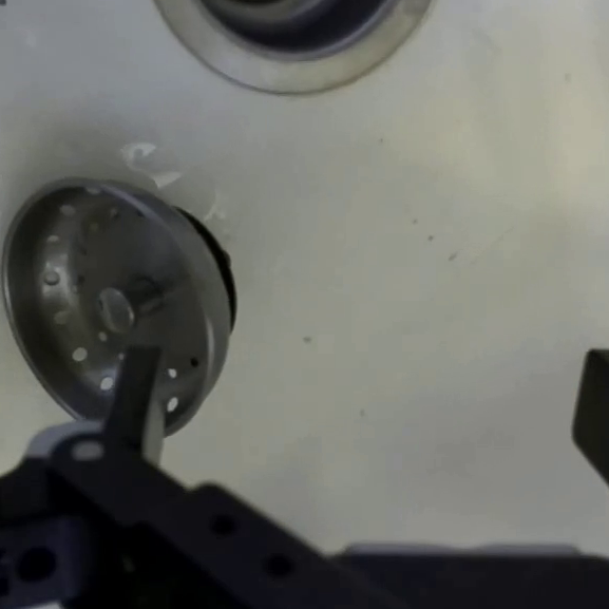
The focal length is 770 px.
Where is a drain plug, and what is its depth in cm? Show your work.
Position in the image: (90, 282)
Edge pixels: (1, 280), (232, 327)
Span in the image = √((232 - 1)² + (327 - 280)²) = 236 px
Physical span ≈ 7.5 cm
Distance = focal length × physical span / span in the image = 770 × 7.5 / 236 = 24.5 cm
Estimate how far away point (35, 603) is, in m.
0.12
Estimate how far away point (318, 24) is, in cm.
26.5
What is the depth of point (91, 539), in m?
0.11
